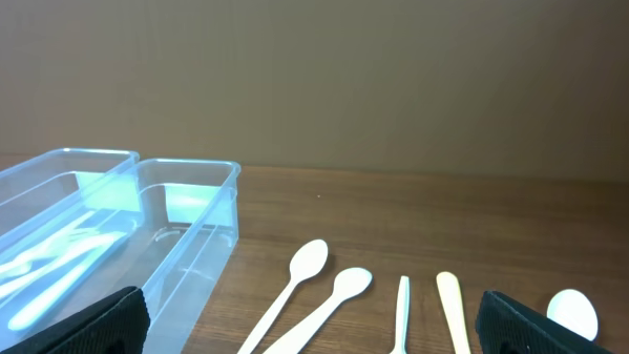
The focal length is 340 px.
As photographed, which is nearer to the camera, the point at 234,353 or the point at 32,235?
the point at 234,353

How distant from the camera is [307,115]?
0.60m

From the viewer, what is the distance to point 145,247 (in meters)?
0.42

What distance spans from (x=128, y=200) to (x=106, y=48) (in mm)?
320

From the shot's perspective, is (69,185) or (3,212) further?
(69,185)

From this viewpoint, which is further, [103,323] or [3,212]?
[3,212]

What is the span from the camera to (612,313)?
328 millimetres

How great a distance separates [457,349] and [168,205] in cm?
36.4

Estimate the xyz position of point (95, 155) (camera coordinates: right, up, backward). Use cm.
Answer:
(-29.2, 2.8, -44.8)

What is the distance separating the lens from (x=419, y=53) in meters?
0.53

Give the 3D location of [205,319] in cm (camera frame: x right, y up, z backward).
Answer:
(-10.4, -13.5, -31.9)

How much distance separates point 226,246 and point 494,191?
0.43 m

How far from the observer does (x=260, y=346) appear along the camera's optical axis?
0.29m

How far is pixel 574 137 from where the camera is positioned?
0.56 metres

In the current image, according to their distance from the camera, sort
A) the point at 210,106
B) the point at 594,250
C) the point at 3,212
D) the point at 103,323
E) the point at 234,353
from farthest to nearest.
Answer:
the point at 210,106 → the point at 594,250 → the point at 3,212 → the point at 234,353 → the point at 103,323

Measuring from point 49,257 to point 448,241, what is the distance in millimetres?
487

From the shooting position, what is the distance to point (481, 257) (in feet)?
1.33

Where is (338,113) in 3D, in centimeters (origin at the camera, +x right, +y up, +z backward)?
(4.2, 10.9, -59.4)

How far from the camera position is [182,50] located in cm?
57.6

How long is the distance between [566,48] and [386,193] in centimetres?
34.1

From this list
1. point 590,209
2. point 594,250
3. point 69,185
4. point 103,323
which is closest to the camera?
point 103,323

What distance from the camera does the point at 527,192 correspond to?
55.4cm

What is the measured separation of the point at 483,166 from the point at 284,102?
1.219ft
